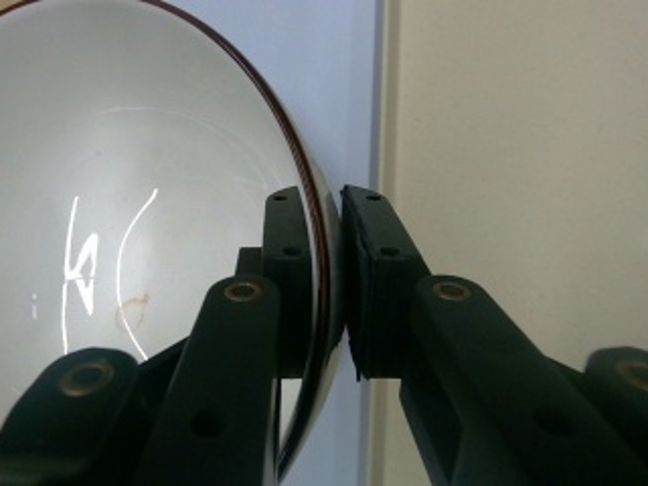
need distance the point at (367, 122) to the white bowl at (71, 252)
about 0.166 m
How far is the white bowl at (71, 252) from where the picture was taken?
about 0.147 m
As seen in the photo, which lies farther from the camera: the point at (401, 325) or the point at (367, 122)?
the point at (367, 122)
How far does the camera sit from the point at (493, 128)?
about 0.230 m
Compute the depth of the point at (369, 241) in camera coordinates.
about 0.088 m
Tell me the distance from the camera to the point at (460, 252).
about 0.231 m
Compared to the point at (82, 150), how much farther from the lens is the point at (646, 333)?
about 0.075 m
